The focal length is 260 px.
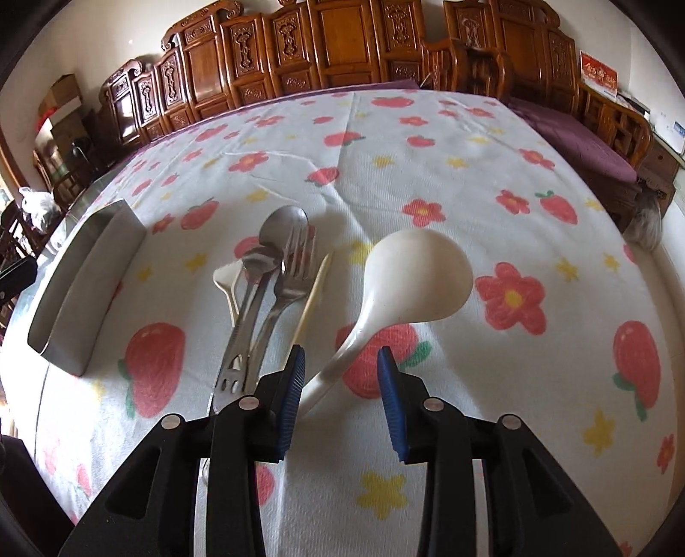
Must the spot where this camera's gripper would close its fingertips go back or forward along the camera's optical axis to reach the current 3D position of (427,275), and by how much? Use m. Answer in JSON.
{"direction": "back", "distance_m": 0.022}

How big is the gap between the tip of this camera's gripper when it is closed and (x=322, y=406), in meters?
0.028

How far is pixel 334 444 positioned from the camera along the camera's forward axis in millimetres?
118

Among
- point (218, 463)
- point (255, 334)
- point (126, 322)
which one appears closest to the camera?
point (218, 463)

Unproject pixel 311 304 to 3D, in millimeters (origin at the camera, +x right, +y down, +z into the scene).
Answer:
(-18, 10, 165)

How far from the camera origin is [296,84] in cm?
91.7

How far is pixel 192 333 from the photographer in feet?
0.550

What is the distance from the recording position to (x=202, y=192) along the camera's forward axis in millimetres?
284

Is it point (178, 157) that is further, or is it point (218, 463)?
point (178, 157)

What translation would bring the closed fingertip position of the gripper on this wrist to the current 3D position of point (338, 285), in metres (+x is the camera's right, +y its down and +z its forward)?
(-0.003, -0.039, 0.044)

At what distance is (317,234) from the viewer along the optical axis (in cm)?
20.3

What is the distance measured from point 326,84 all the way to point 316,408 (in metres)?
1.242

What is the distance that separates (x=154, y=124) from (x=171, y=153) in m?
1.168

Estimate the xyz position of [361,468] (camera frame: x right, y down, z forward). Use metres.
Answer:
(0.010, 0.088, 0.109)

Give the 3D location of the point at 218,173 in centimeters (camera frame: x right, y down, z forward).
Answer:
(-16.5, -15.6, 30.5)

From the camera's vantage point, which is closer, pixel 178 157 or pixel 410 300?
pixel 410 300

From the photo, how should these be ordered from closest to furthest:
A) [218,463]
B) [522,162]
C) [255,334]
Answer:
[218,463] → [255,334] → [522,162]

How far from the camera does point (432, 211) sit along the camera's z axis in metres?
0.201

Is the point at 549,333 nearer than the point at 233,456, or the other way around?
the point at 233,456

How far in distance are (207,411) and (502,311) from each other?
7.63 inches

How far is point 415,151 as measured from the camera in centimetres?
26.2

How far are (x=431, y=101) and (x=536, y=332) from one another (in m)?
0.454

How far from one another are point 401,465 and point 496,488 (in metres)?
0.071

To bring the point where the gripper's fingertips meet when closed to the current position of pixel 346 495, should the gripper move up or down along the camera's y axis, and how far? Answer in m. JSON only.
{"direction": "down", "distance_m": 0.065}

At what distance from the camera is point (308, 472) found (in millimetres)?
110

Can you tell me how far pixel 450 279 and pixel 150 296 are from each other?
0.784 ft

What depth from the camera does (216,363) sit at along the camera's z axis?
152 millimetres
